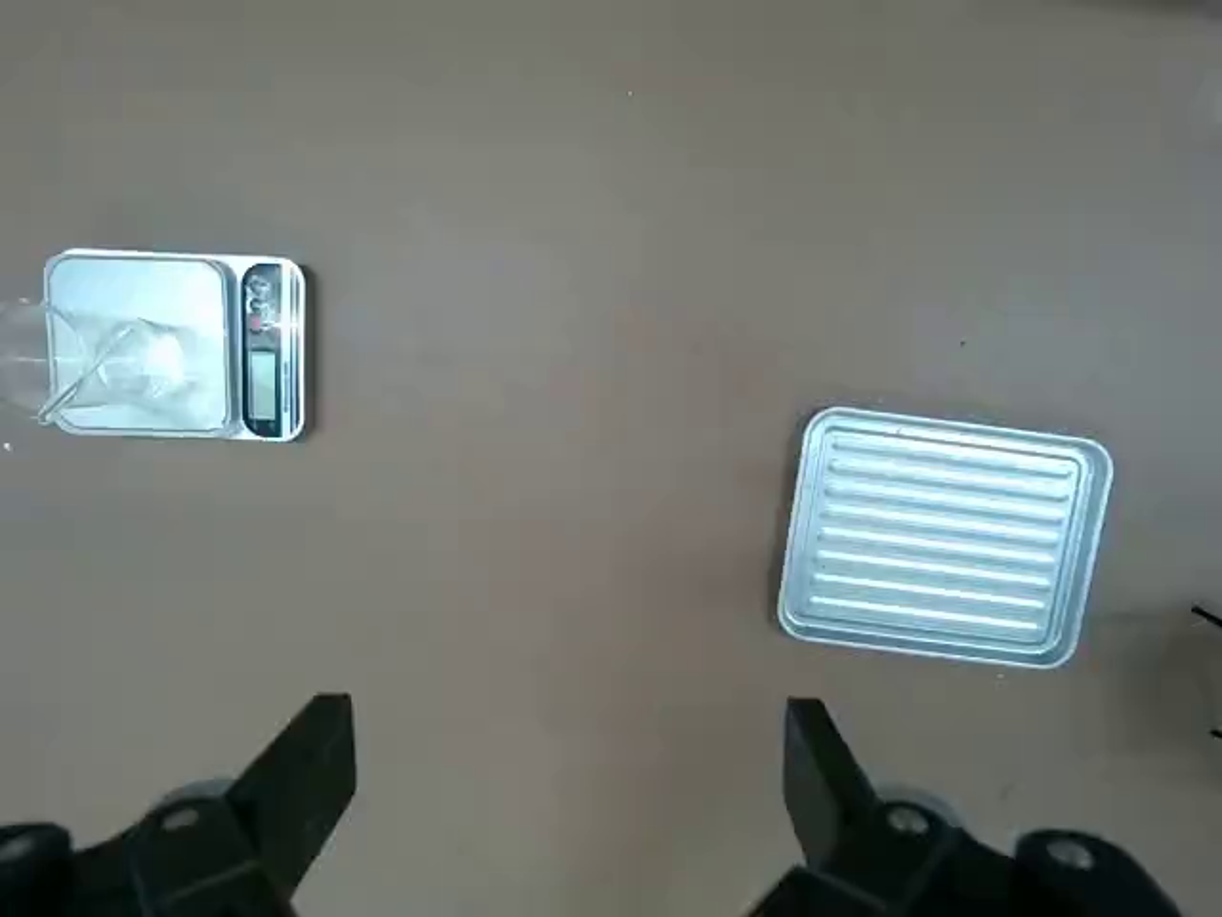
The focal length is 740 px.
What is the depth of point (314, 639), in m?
0.650
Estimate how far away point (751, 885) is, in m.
0.670
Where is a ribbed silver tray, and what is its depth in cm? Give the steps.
Pixel: (944, 539)
Edges: (791, 518), (1092, 559)
Apparent size = sqrt((1092 - 791)^2 + (559 - 518)^2) = 304 px
Physical size: about 25.7 cm
Distance from the camera = focal length * physical size / apparent size = 740 * 25.7 / 304 = 62.6 cm
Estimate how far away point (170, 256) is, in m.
0.595
